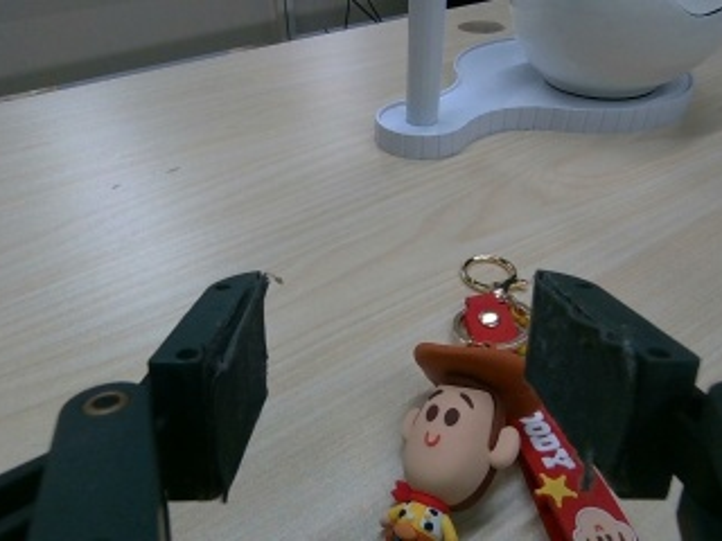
| the spot at pixel (641, 341) camera distance | 7.2 cm |
| depth to the spot at pixel (213, 303) | 8.6 cm |
| viewer distance to the spot at pixel (314, 490) | 13.9 cm |
| range to the spot at pixel (131, 30) | 134.3 cm |
